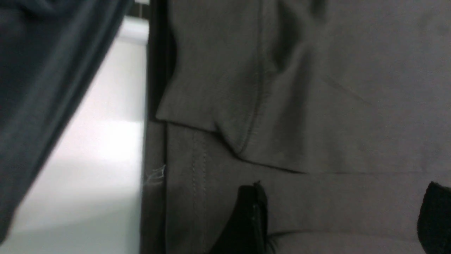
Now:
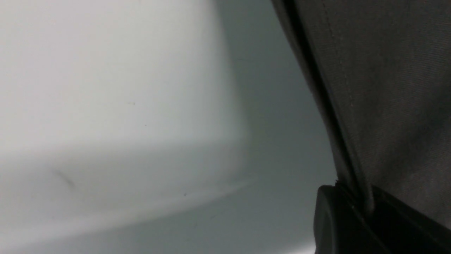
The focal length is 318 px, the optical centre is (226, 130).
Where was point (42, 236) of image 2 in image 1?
out of view
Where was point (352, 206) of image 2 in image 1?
on the gripper
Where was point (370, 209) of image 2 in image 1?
on the gripper
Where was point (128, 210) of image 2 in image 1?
out of view
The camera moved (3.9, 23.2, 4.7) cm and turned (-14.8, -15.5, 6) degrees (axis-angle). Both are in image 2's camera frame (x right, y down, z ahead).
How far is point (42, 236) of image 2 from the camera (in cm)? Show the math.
Match in image 1: out of view, so can't triangulate
Depth by eye ≈ 14.9 cm
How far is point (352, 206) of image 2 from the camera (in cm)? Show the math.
Match in image 1: it moves with the camera, so can't triangulate
Depth by eye ≈ 10.0 cm
